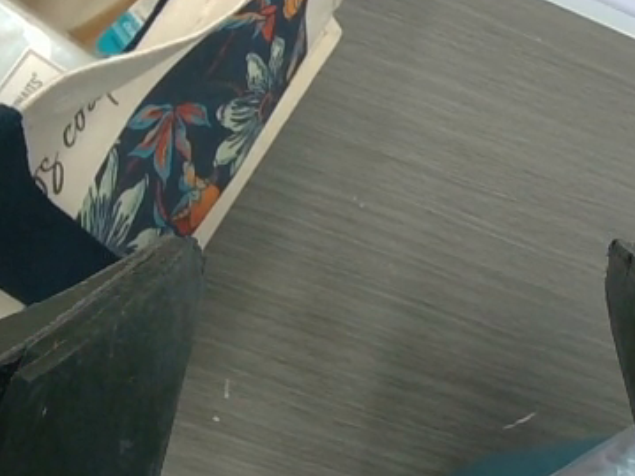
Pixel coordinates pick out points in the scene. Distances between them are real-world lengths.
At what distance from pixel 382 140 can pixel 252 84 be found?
0.473ft

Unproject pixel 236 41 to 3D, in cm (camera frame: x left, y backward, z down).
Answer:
(3.9, -33.9, -9.6)

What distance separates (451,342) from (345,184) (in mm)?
127

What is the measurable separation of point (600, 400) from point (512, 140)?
193 millimetres

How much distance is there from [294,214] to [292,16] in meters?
0.14

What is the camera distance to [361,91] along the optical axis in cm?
49.8

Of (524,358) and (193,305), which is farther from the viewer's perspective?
(524,358)

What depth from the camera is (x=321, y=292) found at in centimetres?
45.5

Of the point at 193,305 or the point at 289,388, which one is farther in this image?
the point at 289,388

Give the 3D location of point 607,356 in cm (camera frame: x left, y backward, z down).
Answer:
(-19.9, -46.2, 8.2)

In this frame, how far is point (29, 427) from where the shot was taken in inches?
3.55

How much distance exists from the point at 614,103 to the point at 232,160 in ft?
1.03

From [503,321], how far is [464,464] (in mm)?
94

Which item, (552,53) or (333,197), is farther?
(552,53)

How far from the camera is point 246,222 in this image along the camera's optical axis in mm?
462

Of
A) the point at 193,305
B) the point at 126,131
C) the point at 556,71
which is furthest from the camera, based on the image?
the point at 556,71

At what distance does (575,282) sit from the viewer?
0.47 meters

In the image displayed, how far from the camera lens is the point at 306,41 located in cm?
44.2

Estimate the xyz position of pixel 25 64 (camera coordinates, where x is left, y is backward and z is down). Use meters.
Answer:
(0.147, -0.368, -0.089)

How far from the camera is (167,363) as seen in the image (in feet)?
0.45

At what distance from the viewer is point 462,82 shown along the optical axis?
1.673ft

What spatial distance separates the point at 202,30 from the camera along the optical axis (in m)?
0.23

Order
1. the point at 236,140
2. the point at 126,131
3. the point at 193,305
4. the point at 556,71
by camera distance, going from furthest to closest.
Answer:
1. the point at 556,71
2. the point at 236,140
3. the point at 126,131
4. the point at 193,305
